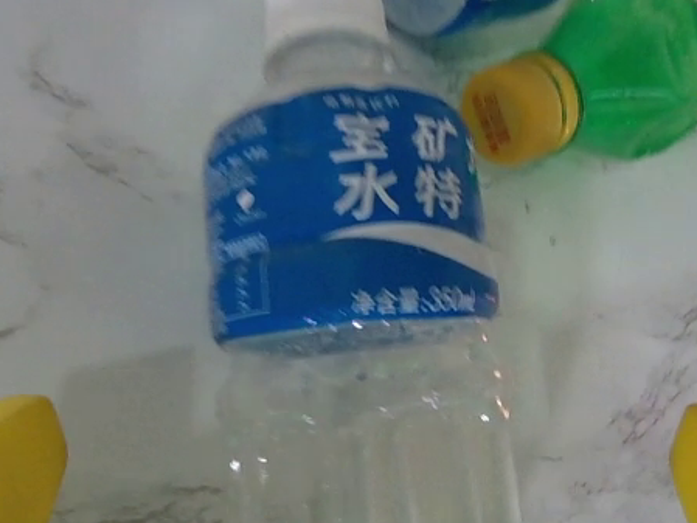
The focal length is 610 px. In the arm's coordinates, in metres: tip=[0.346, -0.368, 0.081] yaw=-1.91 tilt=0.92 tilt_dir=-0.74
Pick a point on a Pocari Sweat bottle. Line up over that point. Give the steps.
Pocari Sweat bottle: at (317, 277)
Spot straight below the gripper: (246, 430)
Gap right in the image ≈ -0.005 m, after correcting for the viewing angle (in raw pixels, the point is right of the landing spot)
Gap up in the image ≈ 0.027 m
Image right, in the arm's axes = (cos(yaw), sin(yaw)) = (cos(-1.91), sin(-1.91)) = (-0.333, -0.943)
Image up, in the arm's axes = (-sin(yaw), cos(yaw)) = (0.943, -0.333)
Move = gap right × image right + gap up × image up = -0.005 × (-0.333, -0.943) + 0.027 × (0.943, -0.333) = (0.027, -0.004) m
Goal = tip + move = (0.346, -0.368) + (0.027, -0.004) = (0.373, -0.372) m
Distance to move = √(0.027² + (-0.004)²) = 0.027 m
Lined up before moving (within 0.02 m)? 0.027 ≥ 0.02, so no
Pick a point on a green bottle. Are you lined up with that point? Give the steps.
Green bottle: at (665, 51)
Spot straight below the gripper: (246, 430)
Gap right in the image ≈ 0.102 m
Gap up in the image ≈ 0.108 m
Image right, in the arm's axes = (cos(yaw), sin(yaw)) = (cos(-1.91), sin(-1.91)) = (-0.333, -0.943)
Image up, in the arm's axes = (-sin(yaw), cos(yaw)) = (0.943, -0.333)
Move = gap right × image right + gap up × image up = 0.102 × (-0.333, -0.943) + 0.108 × (0.943, -0.333) = (0.068, -0.132) m
Goal = tip + move = (0.346, -0.368) + (0.068, -0.132) = (0.414, -0.500) m
Distance to move = √(0.068² + (-0.132)²) = 0.148 m
Lined up (within 0.02 m)? 0.148 ≥ 0.02, so no
